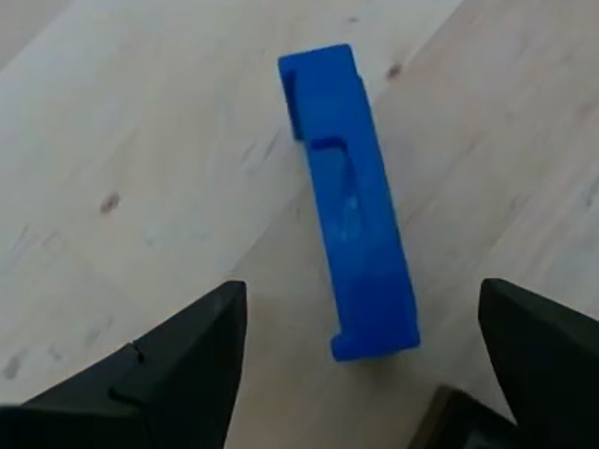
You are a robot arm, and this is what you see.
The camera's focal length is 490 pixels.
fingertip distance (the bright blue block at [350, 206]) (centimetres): 3
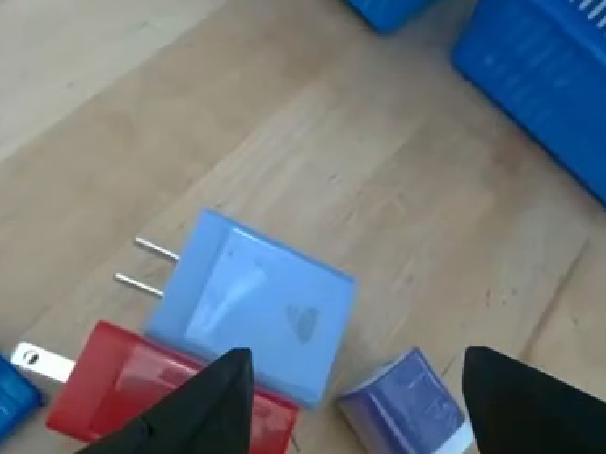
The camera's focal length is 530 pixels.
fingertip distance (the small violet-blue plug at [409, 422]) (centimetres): 6
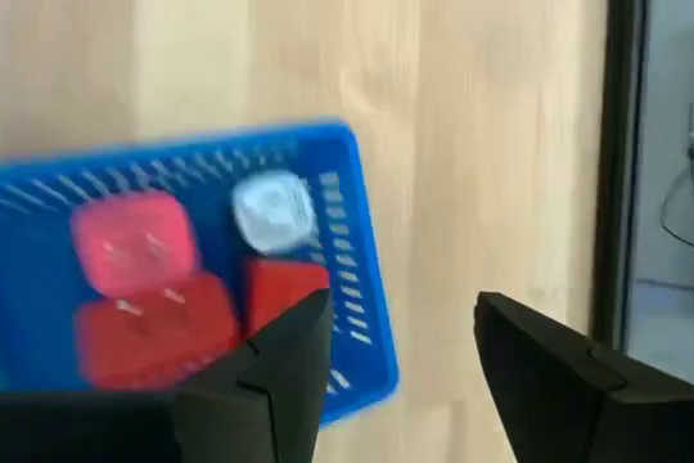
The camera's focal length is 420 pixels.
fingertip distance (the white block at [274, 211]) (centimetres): 8
